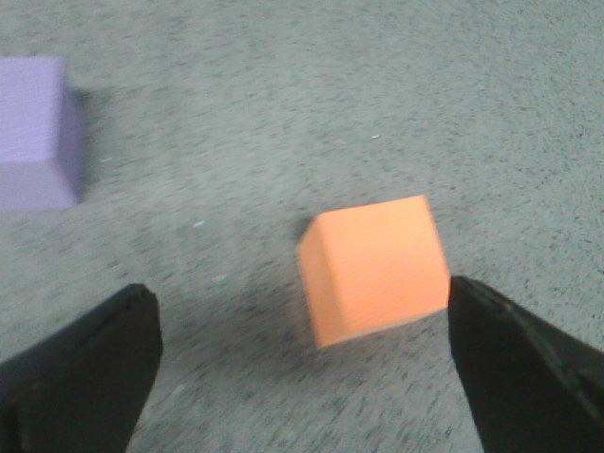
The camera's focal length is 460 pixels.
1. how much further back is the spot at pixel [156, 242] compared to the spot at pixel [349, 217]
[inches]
1.5
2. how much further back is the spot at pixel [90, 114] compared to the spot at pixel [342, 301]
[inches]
3.0
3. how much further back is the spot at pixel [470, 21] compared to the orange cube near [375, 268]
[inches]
6.3
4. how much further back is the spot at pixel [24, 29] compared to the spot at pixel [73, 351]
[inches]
9.1
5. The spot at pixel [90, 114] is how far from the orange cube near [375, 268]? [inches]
8.0
